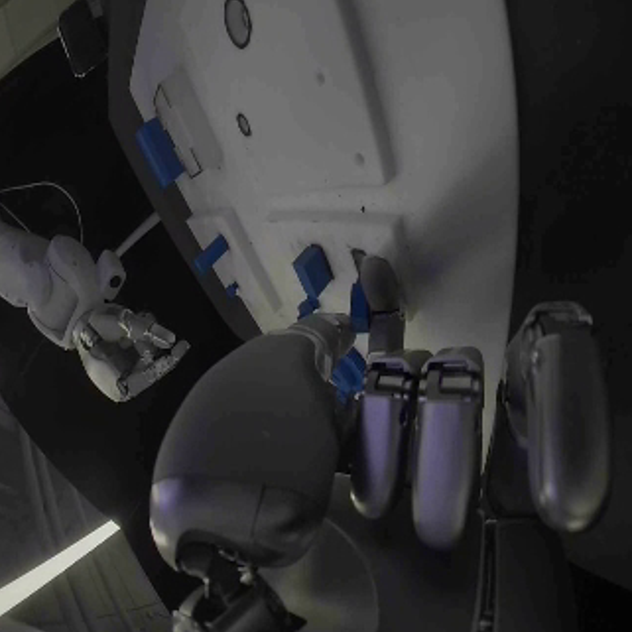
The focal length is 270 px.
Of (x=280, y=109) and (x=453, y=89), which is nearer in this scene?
(x=453, y=89)

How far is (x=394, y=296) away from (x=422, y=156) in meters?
0.059

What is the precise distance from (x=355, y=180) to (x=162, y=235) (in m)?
1.574

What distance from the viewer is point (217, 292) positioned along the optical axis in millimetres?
622

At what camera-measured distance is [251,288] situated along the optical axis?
0.318 metres

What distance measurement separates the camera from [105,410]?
0.979 m

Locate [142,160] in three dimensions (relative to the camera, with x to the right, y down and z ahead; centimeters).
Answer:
(-35.7, -25.2, 45.6)

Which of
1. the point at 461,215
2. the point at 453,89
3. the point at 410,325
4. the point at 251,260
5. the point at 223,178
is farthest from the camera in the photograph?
the point at 251,260

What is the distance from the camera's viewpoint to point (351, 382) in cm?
25.1

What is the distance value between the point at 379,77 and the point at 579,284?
10.1 cm

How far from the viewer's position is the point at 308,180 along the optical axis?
0.453 ft

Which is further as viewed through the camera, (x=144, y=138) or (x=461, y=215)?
(x=144, y=138)

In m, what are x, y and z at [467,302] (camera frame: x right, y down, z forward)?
(0.074, -0.006, 0.118)

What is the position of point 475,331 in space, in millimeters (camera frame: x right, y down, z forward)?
(83, 6, 125)

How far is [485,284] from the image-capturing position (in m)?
0.104

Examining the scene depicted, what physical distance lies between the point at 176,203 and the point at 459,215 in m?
0.519

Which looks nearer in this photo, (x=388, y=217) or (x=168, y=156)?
(x=388, y=217)

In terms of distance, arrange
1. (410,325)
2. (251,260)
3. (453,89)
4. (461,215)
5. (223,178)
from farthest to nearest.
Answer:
1. (251,260)
2. (223,178)
3. (410,325)
4. (461,215)
5. (453,89)

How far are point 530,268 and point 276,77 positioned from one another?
0.131 m

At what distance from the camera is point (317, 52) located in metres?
0.085

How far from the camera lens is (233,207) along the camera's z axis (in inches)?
9.90

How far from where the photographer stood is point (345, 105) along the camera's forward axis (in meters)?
0.093

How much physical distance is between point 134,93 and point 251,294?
0.271 meters
